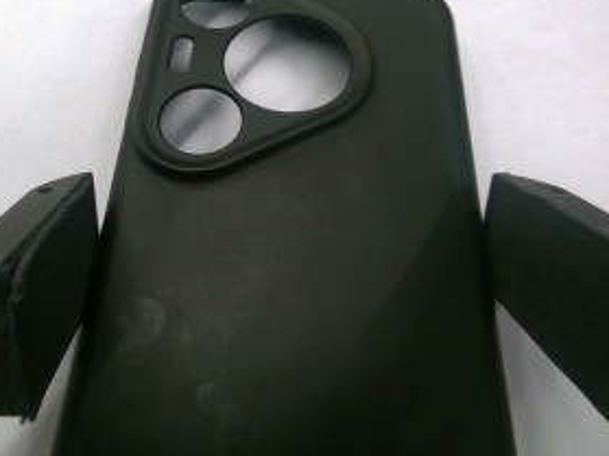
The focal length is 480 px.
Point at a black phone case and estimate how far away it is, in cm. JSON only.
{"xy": [289, 337], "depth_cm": 7.9}
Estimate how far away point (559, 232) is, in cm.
7.1
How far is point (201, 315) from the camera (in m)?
0.081
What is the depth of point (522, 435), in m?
0.090
